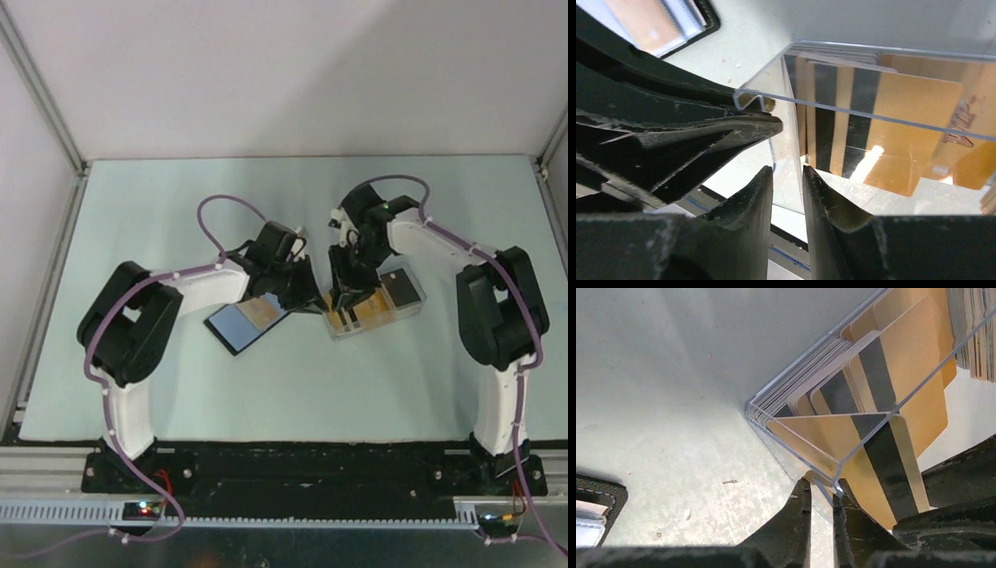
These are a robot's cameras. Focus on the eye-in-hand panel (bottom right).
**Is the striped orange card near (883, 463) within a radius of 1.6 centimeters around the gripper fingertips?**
No

